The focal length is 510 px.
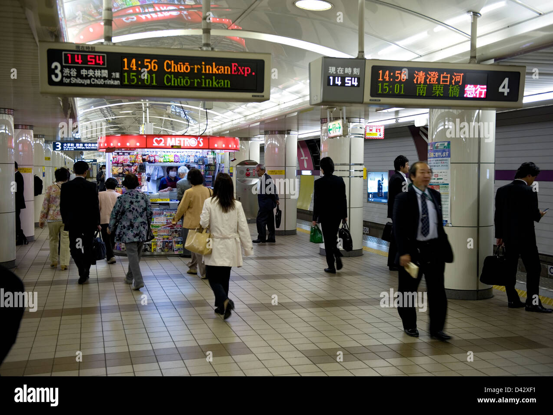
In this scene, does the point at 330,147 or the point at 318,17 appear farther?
the point at 330,147

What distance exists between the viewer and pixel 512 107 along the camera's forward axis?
5.83 meters

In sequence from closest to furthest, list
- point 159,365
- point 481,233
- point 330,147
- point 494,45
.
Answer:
point 159,365, point 494,45, point 481,233, point 330,147

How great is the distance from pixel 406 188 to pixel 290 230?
6447 millimetres

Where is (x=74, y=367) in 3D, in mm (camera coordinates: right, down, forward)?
(-1720, 1368, 4390)

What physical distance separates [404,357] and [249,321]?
6.22 feet

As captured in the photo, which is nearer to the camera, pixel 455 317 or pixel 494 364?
pixel 494 364

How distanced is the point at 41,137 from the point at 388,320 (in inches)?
592

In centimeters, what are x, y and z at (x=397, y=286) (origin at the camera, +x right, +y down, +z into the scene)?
(190, 123, 807)

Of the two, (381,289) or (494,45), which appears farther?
(381,289)

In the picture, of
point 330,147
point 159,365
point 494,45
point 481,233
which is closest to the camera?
point 159,365

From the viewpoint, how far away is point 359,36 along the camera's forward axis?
5534mm

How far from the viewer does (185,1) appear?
711 cm

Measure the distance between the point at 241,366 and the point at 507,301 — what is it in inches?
171

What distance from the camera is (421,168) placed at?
203 inches

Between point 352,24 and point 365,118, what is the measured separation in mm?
4741

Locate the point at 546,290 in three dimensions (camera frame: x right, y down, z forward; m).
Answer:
(4.11, 1.27, 7.84)

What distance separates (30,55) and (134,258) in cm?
299

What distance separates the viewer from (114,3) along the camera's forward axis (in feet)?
23.3

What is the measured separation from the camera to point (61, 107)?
987cm

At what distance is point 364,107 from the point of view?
9.24 meters

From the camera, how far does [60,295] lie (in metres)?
7.09

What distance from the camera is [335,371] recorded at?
4353mm
